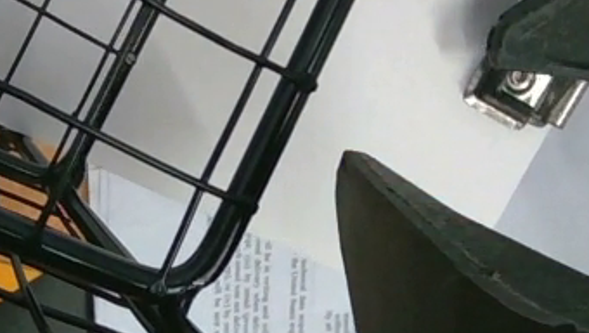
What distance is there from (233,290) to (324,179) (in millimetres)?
58

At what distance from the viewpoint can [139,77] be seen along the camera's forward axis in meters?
0.278

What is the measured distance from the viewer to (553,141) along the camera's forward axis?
14.85 inches

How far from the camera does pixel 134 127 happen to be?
28.1 cm

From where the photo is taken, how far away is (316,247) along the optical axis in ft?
1.058

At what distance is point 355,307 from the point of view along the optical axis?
0.141 m

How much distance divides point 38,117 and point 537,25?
17.0cm

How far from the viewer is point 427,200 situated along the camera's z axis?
0.121m

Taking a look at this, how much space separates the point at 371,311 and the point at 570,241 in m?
0.286

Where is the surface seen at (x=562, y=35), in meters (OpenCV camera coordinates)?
(0.066, -0.033, 0.196)

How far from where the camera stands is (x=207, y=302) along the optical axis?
0.305 metres

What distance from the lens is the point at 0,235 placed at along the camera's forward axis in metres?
0.125

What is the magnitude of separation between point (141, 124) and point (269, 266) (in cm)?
8.2

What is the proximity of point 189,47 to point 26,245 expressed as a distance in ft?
0.550

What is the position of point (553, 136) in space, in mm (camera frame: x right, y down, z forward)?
(120, -16, 377)

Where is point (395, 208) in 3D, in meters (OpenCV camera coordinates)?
(0.015, 0.006, 0.118)

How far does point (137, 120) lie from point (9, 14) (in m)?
0.062

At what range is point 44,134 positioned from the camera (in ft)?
0.878
